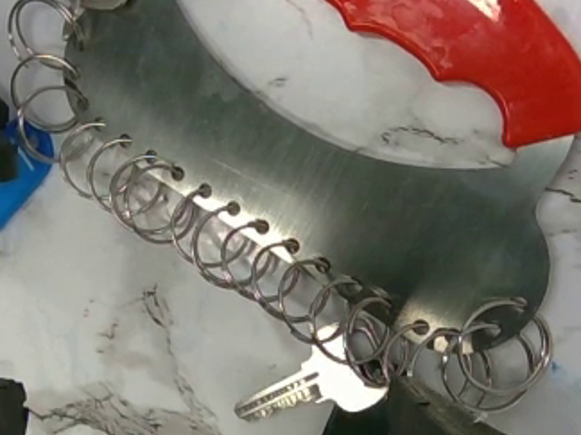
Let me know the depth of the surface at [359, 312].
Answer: 19.0 centimetres
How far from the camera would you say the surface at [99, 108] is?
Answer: 21.4 centimetres
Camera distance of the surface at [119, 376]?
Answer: 22.6 centimetres
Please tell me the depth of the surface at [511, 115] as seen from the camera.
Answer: 16.8 centimetres
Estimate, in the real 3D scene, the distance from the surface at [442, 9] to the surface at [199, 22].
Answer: 6.7 centimetres
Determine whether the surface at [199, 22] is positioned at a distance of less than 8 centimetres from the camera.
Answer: nope
